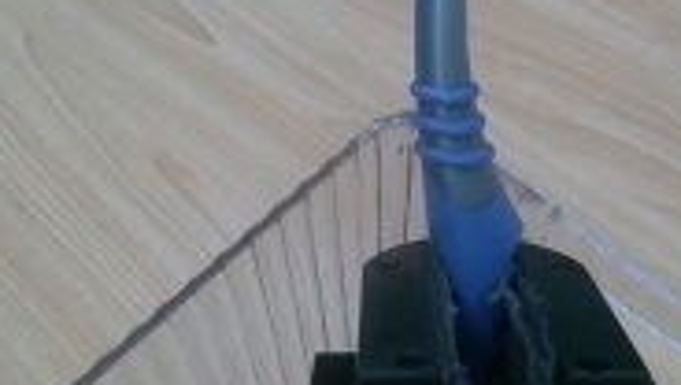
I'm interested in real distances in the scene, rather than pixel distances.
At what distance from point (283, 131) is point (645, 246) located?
134 mm

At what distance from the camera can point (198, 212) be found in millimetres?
278

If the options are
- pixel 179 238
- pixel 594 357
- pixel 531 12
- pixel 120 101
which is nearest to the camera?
pixel 594 357

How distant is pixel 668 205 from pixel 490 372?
201 mm

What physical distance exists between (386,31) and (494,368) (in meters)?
0.254

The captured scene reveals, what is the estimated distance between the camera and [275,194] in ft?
0.926

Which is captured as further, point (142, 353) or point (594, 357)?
point (142, 353)

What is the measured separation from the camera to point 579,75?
0.316 meters

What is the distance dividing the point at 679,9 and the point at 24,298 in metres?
0.279

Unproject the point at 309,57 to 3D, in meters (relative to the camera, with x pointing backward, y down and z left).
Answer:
(-0.326, -0.052, 0.012)

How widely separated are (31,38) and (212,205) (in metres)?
0.118

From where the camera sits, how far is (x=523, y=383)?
0.083 meters

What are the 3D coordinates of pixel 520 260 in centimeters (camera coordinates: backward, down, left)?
(-9.7, 0.8, -2.2)

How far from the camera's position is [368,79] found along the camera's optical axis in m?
0.317

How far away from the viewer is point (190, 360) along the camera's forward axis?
0.135 metres

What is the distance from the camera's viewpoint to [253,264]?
0.435 ft

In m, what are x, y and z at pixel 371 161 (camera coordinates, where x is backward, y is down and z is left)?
(-0.142, -0.005, -0.006)

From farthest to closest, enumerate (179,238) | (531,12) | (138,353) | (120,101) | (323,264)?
(531,12) > (120,101) > (179,238) > (323,264) > (138,353)

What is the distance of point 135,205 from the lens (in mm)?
281

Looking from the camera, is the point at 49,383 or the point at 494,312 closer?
the point at 494,312

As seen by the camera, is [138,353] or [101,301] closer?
[138,353]

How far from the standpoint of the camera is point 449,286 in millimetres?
95

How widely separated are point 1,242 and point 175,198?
5.8 cm
